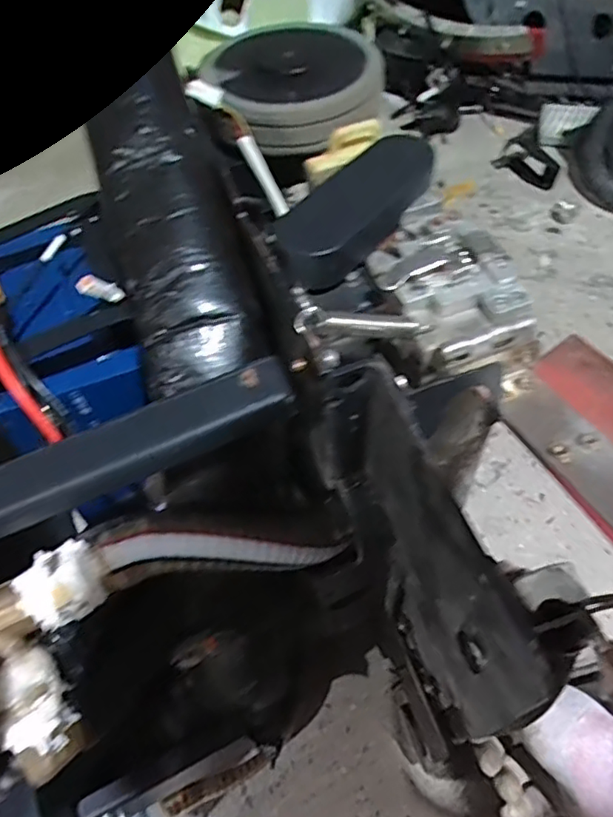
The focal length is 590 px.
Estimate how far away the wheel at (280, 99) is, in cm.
47.1
